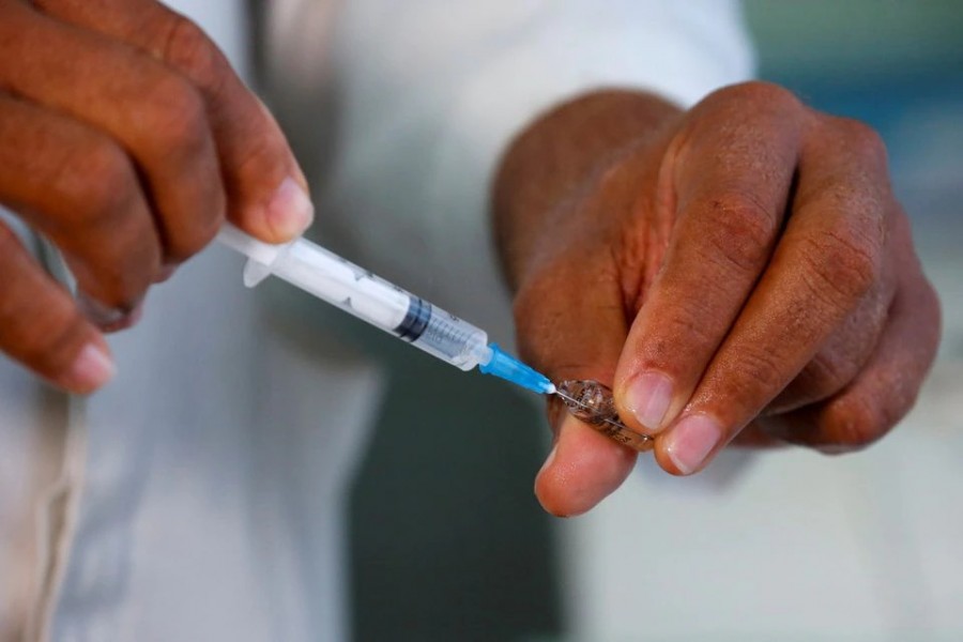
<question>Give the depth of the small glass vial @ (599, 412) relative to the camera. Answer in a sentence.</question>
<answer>I'd estimate 34.9 cm.</answer>
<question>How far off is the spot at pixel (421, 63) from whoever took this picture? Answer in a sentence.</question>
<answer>That's 48.9 cm.</answer>
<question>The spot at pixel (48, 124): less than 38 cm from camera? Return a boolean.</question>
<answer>True</answer>
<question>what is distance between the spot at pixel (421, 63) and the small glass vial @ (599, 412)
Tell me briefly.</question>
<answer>roughly 19.0 cm</answer>
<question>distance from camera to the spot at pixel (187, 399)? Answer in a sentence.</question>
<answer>It's 43.8 cm away.</answer>
